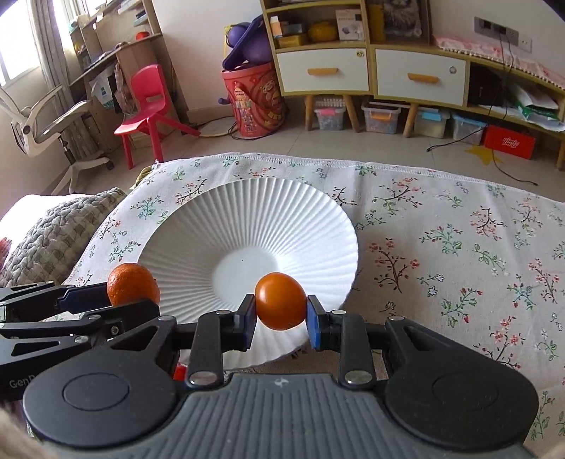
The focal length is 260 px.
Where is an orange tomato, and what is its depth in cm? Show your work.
Position in the image: (279, 297)
Edge pixels: (278, 272), (283, 329)
Size in pixels = sqrt((283 - 278)^2 + (329 - 272)^2) = 57 px
Actual size ≈ 3.2 cm
Distance from the camera = focal length * actual size / size in pixels = 260 * 3.2 / 57 = 14.6 cm
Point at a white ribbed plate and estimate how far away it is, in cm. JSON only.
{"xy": [240, 231], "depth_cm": 27.7}
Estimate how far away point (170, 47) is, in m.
1.168
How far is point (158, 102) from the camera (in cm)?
115.0
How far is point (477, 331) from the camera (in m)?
0.169
